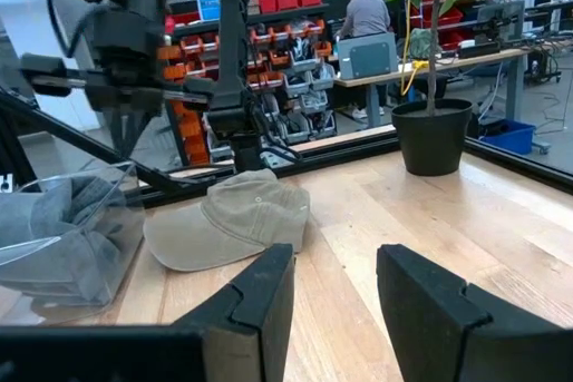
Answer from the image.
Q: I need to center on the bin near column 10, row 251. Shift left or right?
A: I'd say left.
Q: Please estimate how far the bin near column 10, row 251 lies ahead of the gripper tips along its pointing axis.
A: 0.187 meters more.
